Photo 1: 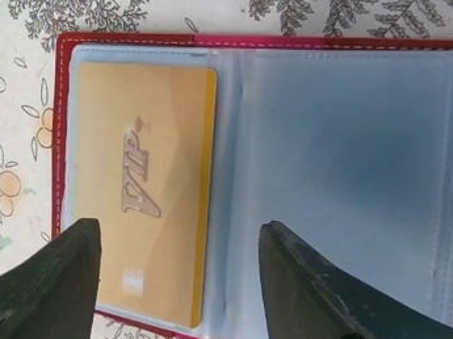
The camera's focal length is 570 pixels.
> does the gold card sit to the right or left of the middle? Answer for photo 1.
left
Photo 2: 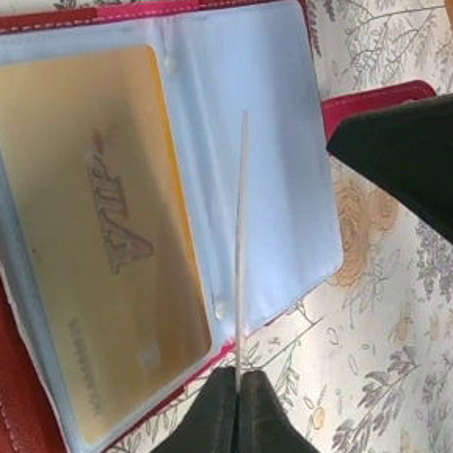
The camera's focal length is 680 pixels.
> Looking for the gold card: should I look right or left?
left
